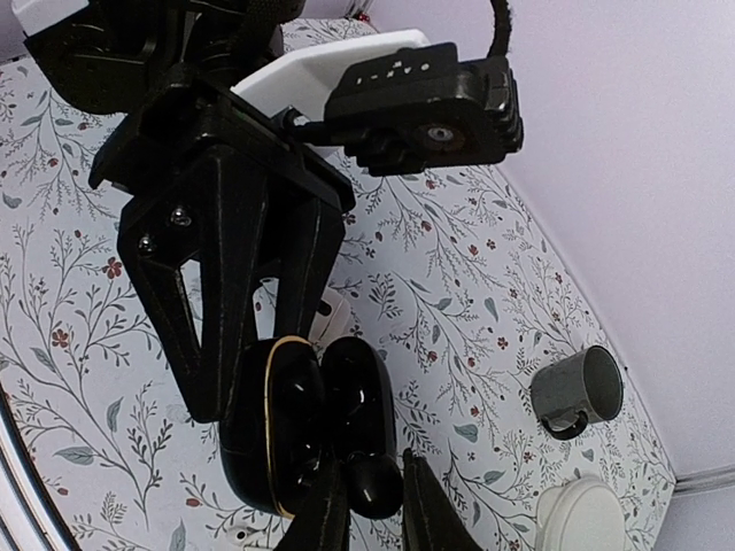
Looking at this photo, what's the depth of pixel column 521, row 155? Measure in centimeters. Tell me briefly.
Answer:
In camera coordinates, pixel column 521, row 155 has a depth of 60.6 centimeters.
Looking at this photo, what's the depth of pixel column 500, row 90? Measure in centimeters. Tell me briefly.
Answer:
In camera coordinates, pixel column 500, row 90 has a depth of 8.6 centimeters.
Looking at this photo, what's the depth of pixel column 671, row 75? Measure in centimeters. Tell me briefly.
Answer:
In camera coordinates, pixel column 671, row 75 has a depth of 37.9 centimeters.
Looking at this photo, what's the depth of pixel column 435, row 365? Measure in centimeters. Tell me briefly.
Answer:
In camera coordinates, pixel column 435, row 365 has a depth of 39.5 centimeters.
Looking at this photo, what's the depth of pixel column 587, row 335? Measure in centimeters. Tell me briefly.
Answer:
In camera coordinates, pixel column 587, row 335 has a depth of 54.4 centimeters.
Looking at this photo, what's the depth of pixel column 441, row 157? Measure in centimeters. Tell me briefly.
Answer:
In camera coordinates, pixel column 441, row 157 has a depth of 11.4 centimeters.
